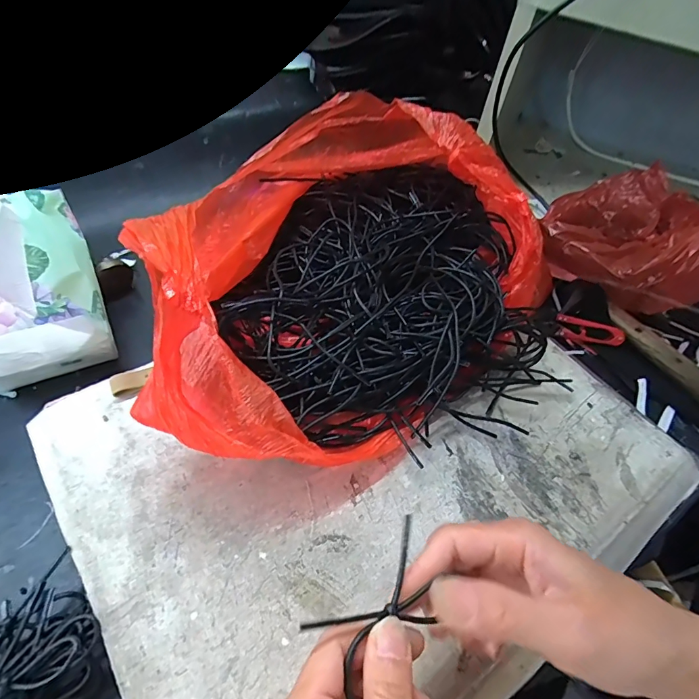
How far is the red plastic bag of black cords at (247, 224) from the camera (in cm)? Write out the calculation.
Opposite edges: (117, 238), (541, 238)
Actual span: about 35.0 cm
Span in the image = 541 - 117 = 424 px
Focal length: about 420 px
Distance from the camera = focal length * actual span / span in the image = 420 * 35.0 / 424 = 34.7 cm
